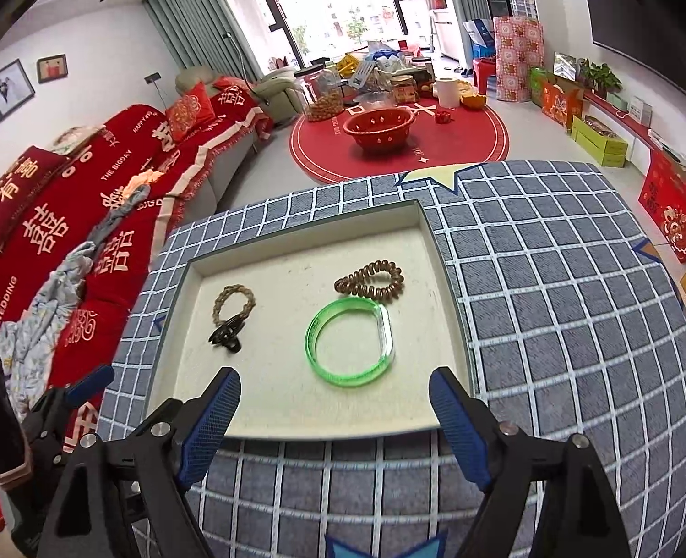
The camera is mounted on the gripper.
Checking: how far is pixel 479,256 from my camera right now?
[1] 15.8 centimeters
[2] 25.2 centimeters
2
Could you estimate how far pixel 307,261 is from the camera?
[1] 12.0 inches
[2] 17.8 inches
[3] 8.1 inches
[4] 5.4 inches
1
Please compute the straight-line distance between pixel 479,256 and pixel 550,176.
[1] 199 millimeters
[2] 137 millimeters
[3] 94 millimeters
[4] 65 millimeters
1
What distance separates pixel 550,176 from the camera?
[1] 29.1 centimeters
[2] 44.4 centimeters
1
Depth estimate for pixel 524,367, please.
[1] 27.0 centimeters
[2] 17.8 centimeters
2
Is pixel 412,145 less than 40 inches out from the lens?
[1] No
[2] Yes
2
